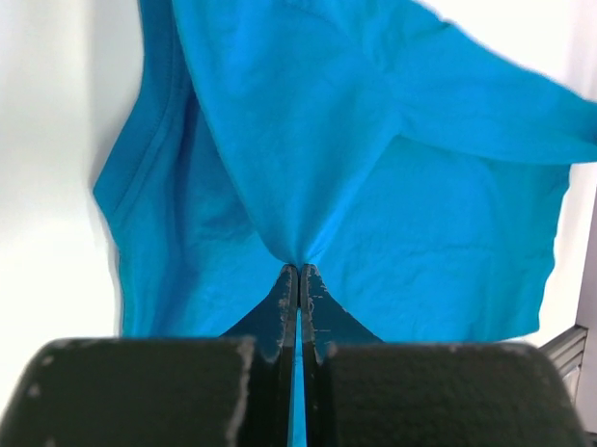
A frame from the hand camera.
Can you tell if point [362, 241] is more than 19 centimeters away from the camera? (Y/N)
Y

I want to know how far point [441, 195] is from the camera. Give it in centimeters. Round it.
38 centimeters

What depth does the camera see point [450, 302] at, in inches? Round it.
17 inches

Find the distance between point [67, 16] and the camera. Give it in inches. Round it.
7 inches

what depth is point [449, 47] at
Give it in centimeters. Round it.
34 centimeters

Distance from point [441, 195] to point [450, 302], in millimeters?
129 millimeters

